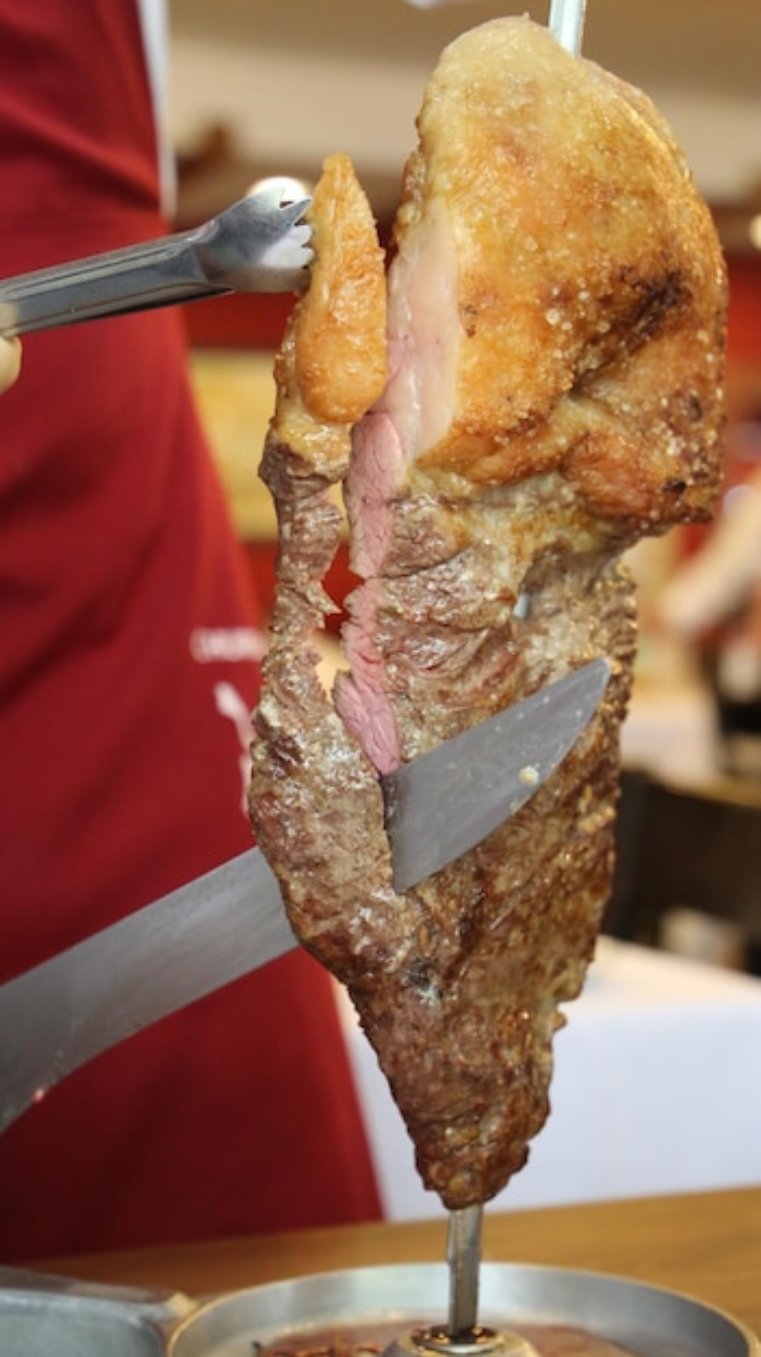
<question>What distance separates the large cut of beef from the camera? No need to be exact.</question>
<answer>approximately 815 mm</answer>
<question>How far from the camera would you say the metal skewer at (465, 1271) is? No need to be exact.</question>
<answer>approximately 871 mm</answer>
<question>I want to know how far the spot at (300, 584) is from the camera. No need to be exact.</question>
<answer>approximately 810 mm</answer>
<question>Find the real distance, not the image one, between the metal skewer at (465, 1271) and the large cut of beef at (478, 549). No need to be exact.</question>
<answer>approximately 219 mm</answer>
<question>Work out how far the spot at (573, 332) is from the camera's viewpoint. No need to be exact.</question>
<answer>approximately 806 mm</answer>
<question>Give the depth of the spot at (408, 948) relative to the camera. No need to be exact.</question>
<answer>approximately 824 mm</answer>
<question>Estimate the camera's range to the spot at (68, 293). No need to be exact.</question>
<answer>approximately 781 mm</answer>
